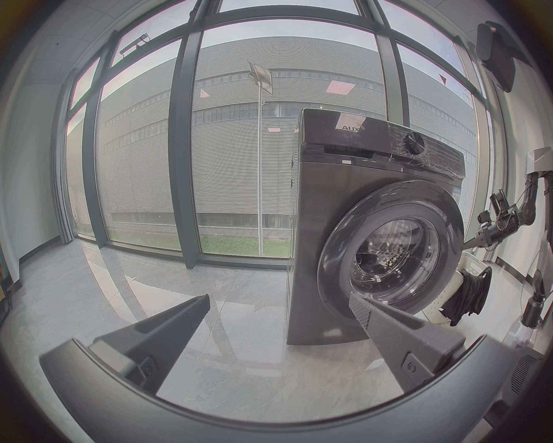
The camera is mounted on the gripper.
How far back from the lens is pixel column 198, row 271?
1018 mm
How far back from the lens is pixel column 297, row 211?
350 mm
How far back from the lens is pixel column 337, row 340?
501 mm
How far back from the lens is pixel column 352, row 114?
269 mm
